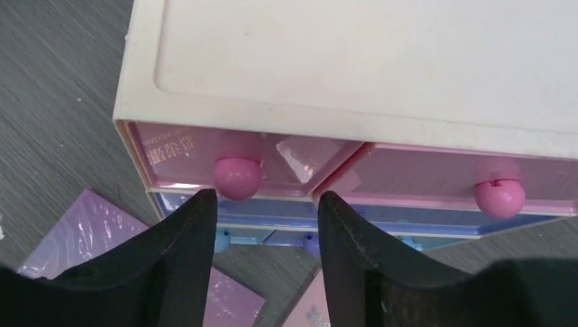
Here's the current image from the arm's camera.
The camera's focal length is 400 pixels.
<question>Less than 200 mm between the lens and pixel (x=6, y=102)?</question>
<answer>no</answer>
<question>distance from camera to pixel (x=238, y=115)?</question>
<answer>about 111 mm</answer>
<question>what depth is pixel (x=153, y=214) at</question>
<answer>about 333 mm</answer>
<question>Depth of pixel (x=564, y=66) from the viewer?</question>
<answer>about 135 mm</answer>
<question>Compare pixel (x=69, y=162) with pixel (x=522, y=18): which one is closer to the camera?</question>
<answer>pixel (x=522, y=18)</answer>
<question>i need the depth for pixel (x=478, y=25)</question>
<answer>about 135 mm</answer>
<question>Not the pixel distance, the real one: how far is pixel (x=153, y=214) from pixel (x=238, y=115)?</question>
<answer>about 249 mm</answer>
